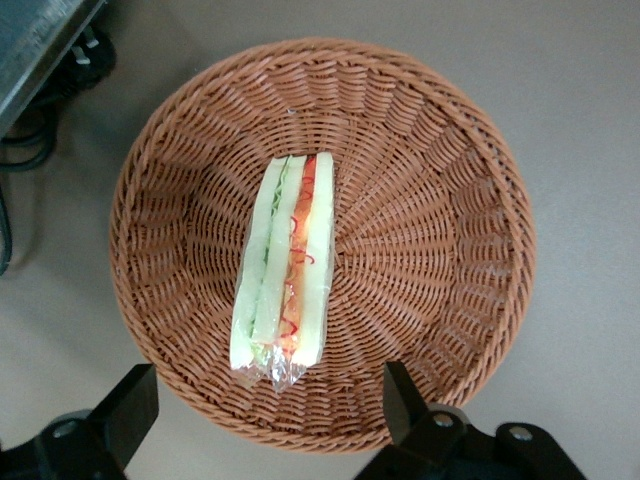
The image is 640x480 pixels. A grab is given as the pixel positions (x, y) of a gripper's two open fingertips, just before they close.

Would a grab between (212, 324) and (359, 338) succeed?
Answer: Yes

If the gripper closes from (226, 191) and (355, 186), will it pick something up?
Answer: No

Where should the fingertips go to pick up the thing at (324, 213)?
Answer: [[222, 340], [347, 294]]

